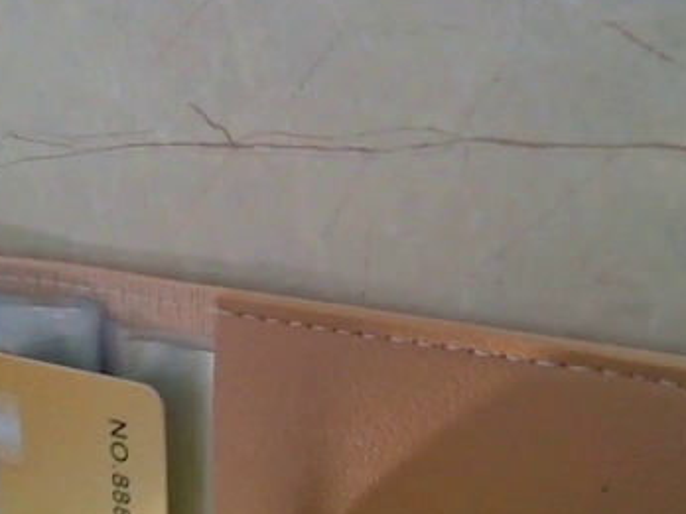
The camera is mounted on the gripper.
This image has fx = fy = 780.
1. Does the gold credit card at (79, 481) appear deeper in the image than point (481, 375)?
yep
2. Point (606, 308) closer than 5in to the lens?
yep
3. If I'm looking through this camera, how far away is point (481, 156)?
3.2in
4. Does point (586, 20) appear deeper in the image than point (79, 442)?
nope
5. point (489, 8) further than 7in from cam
nope
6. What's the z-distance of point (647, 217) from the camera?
3.0in
